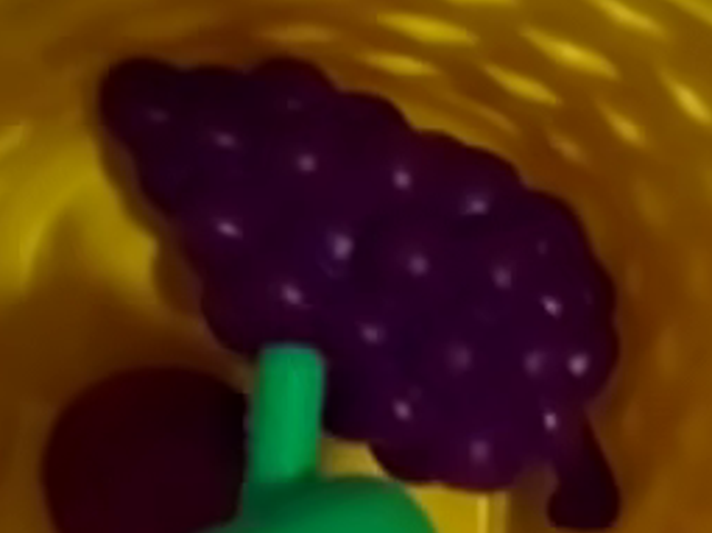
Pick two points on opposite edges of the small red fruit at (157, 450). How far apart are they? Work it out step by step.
True size ≈ 4.8 cm
Endpoints: (57, 531), (233, 390)
Size in pixels = √((233 − 57)² + (531 − 390)²) = 226 px
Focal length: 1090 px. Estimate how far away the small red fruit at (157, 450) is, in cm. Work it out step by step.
Distance from the camera = focal length × true size ÷ size in pixels = 1090 × 4.8 ÷ 226 = 23.2 cm
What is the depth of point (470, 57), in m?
0.19
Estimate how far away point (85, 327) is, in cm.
22.9
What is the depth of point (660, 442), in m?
0.20
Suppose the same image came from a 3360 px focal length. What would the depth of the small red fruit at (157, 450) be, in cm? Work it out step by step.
Distance from the camera = focal length × true size ÷ size in pixels = 3360 × 4.8 ÷ 226 = 71.4 cm
